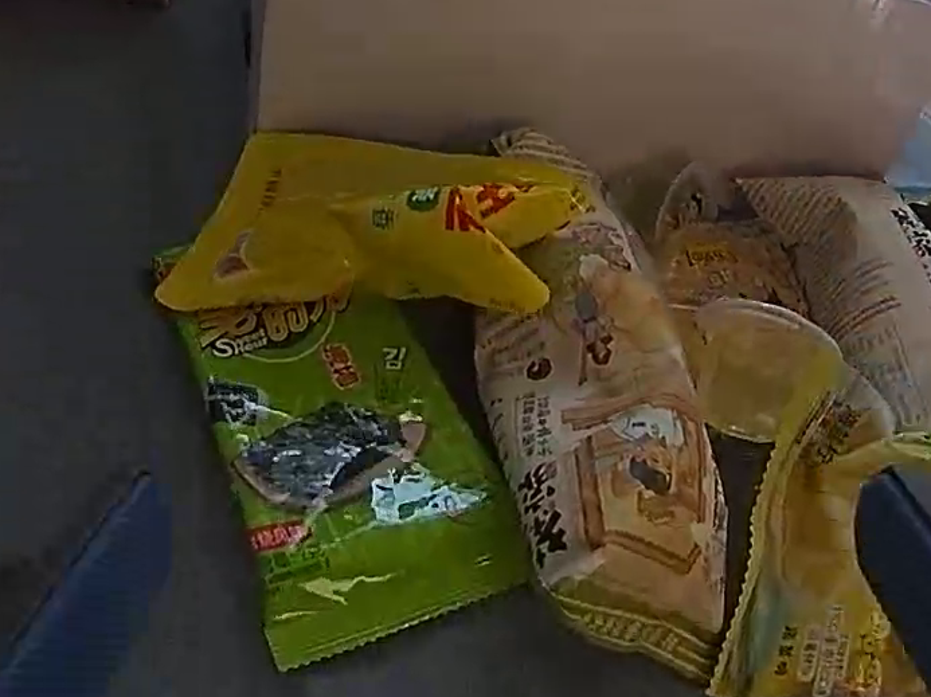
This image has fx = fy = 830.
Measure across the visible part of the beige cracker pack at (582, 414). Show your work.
True span: about 5.6 cm
Opposite edges: (491, 438), (695, 385)
Span in pixels = sqrt((695 - 491)^2 + (438 - 385)^2) = 211 px
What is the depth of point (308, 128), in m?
0.296
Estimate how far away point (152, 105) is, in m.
0.327
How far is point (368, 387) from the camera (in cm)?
23.4
